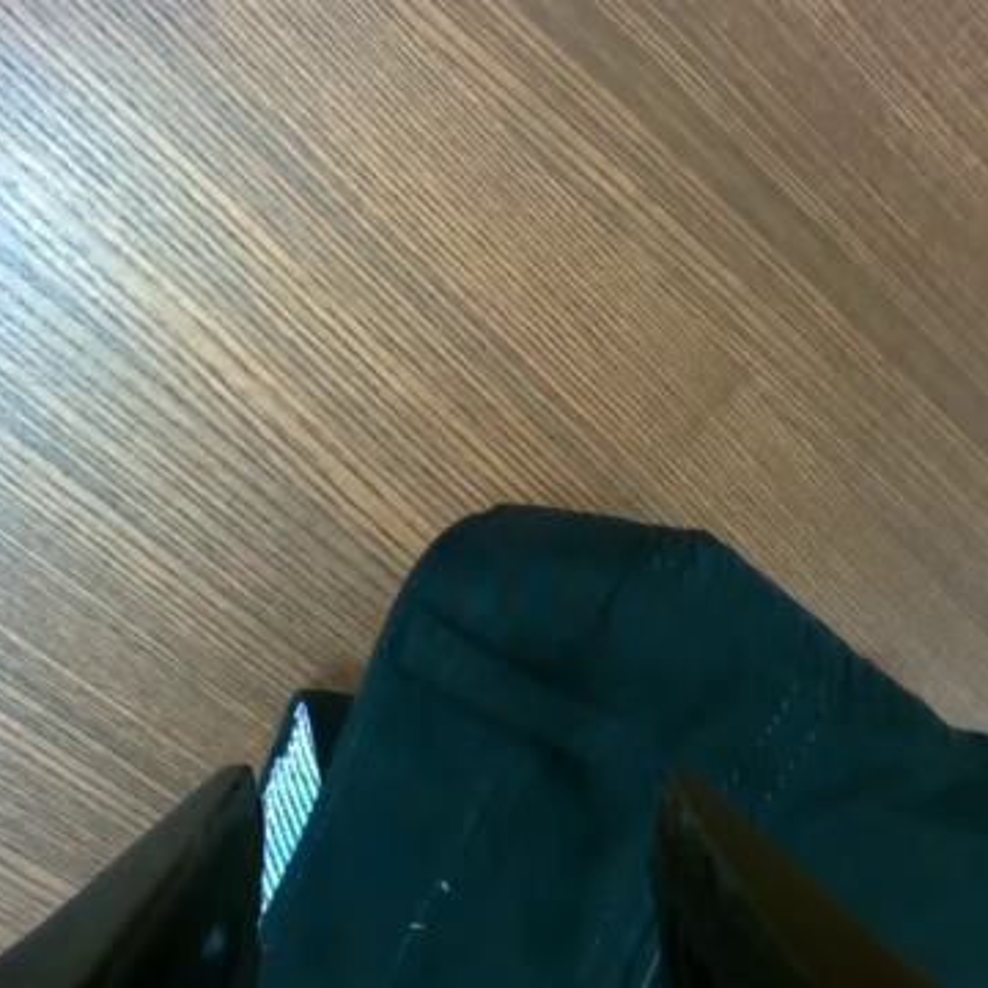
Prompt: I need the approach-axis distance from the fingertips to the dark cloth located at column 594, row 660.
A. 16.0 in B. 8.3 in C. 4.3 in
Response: C

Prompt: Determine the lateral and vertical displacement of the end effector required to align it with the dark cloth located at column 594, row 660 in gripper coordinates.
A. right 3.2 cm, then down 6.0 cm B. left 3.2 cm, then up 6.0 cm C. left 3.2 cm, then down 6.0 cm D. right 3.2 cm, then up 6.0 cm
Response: A

